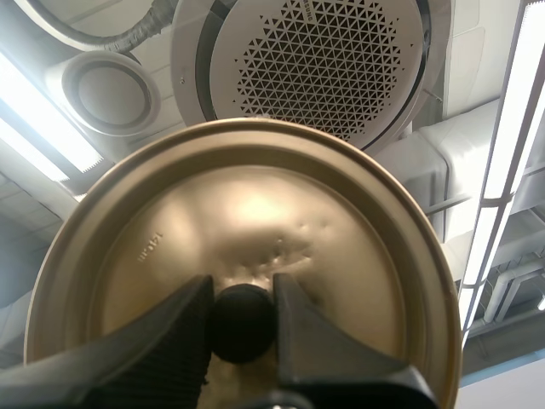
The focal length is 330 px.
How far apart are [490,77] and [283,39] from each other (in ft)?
4.79

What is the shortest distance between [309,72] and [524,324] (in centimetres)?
376.0

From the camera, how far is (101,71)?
1041mm

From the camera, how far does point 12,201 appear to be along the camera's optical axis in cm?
227.0

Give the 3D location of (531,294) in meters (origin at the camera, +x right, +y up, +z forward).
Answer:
(2.495, -0.894, 3.230)

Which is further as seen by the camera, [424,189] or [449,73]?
[424,189]

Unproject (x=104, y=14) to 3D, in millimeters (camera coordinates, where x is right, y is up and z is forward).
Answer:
(-837, 907, 1573)

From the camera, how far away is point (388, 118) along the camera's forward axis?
1.25 metres

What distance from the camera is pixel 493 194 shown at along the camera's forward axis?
167.9 cm

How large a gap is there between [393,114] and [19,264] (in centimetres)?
277.0

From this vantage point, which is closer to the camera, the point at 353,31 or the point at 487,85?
the point at 353,31

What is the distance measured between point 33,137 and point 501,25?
210.3 centimetres

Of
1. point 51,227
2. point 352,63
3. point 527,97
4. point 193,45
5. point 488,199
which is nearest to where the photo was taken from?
point 193,45

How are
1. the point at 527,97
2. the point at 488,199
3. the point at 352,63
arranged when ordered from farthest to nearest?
the point at 488,199 → the point at 527,97 → the point at 352,63

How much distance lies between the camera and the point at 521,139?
141.2 cm

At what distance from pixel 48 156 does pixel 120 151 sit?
228 mm

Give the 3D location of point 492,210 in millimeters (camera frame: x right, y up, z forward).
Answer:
(1147, -34, 1760)

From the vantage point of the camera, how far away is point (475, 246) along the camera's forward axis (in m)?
2.02

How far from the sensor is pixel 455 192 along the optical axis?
5.851 ft

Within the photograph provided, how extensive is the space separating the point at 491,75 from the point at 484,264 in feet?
3.83

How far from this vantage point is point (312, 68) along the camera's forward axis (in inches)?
41.71

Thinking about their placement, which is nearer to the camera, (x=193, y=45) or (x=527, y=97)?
(x=193, y=45)

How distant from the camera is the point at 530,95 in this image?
125.6 cm
